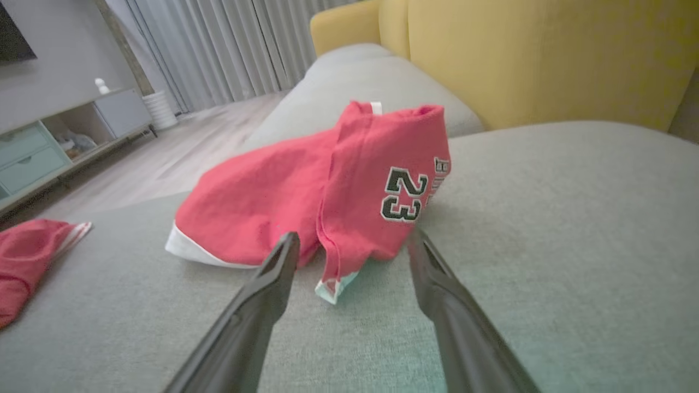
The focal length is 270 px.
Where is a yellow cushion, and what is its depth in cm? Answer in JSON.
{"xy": [396, 45], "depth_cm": 148.1}
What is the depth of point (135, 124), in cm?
232.7
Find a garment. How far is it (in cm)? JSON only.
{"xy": [338, 186], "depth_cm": 17.3}
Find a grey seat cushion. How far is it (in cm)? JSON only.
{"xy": [559, 221], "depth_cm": 19.4}
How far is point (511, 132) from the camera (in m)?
0.358
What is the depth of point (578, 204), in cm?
20.6
